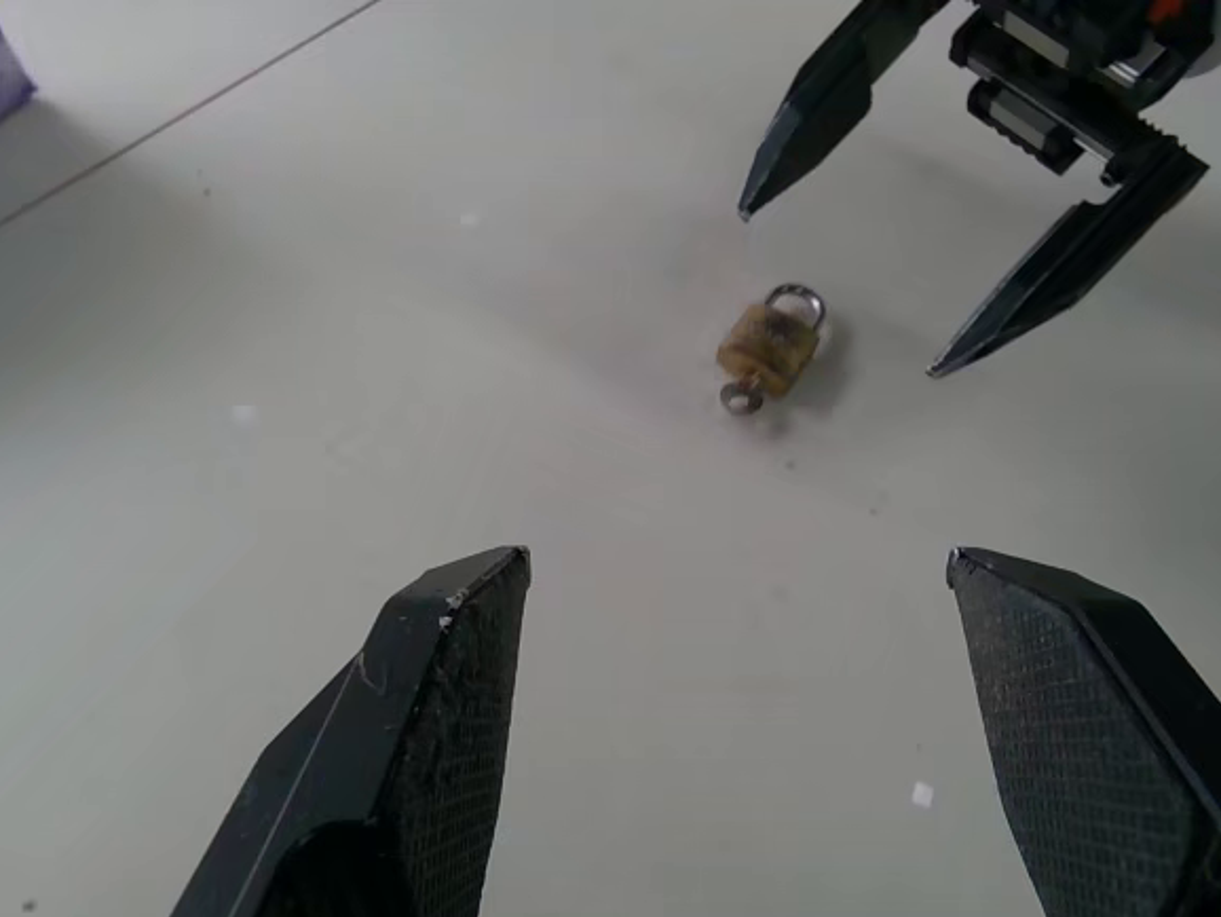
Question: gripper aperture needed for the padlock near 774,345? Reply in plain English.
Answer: The estimated width of the padlock near 774,345 is 2.4 centimeters.

